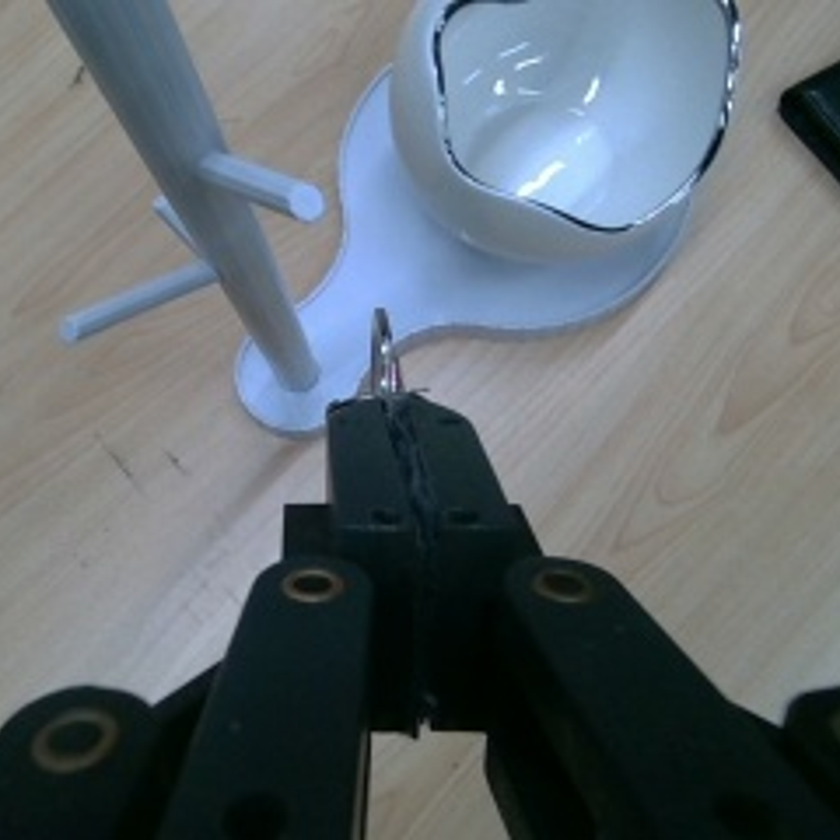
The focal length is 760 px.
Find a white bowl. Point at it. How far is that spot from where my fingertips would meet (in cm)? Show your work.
Where the fingertips would meet: pixel (380, 470), depth ≈ 11.4 cm
White bowl: pixel (558, 96), depth ≈ 36.2 cm
Ahead = object depth - fingertip depth = 36.2 - 11.4 = 24.8 cm
Right of the fingertips ≈ 10.6 cm
Down from the fingertips ≈ -16.3 cm
Total distance = √(ahead² + right² + down²) = √(24.8² + 10.6² + (-16.3)²) = 31.5 cm
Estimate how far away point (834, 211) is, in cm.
35.6
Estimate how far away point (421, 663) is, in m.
0.08
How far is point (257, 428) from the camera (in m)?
0.36
